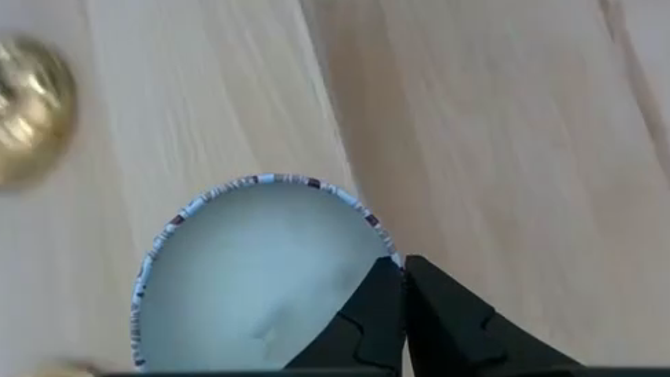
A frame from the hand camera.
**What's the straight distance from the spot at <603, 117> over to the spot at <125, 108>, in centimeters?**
27.4 cm

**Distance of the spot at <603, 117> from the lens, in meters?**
0.278 m

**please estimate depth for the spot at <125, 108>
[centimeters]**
18.3 cm

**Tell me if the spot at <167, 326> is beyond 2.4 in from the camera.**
yes

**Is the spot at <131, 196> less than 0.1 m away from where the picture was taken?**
no

